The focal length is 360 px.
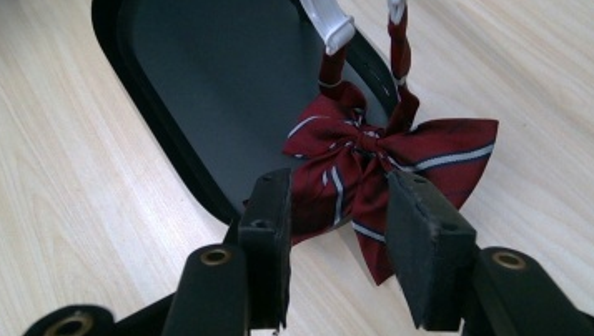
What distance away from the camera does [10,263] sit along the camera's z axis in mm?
283

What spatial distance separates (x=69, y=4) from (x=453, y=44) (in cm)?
34.7

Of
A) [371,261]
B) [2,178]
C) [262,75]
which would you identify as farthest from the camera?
[2,178]

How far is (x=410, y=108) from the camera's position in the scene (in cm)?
19.5

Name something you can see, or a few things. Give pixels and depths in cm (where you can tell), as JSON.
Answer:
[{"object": "oval black tray", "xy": [227, 72], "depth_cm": 29.0}, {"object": "dark red striped bow tie", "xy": [368, 160]}]

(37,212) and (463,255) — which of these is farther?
(37,212)

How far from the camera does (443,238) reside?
0.229ft

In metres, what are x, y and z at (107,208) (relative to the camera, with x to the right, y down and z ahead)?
(-0.146, 0.031, 0.281)

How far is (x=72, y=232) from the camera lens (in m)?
0.28

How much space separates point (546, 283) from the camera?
60 millimetres

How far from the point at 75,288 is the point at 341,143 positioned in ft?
0.73

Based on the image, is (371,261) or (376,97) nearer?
(371,261)

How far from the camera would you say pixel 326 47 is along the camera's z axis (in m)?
0.14

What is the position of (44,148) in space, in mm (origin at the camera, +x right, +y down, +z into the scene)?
(-212, -16, 306)

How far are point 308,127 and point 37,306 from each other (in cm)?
24.1

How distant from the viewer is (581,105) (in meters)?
0.24

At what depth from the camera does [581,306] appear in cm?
20.8

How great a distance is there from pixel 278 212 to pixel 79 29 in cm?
35.0
